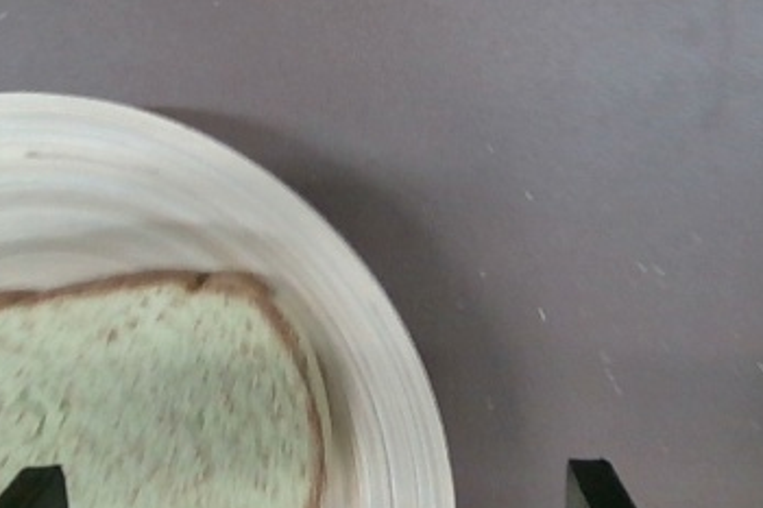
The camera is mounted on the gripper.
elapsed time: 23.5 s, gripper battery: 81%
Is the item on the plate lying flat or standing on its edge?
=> Lying flat
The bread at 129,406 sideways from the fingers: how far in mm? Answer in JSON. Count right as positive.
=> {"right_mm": -75}
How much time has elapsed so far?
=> 23.5 seconds have elapsed.
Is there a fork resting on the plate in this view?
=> No, there is no fork on the visible part of the plate.
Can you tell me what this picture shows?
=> A slice of bread with a brown crust sits on a round, pale plate on a greyish surface, with two dark gripper tips at the bottom edge.
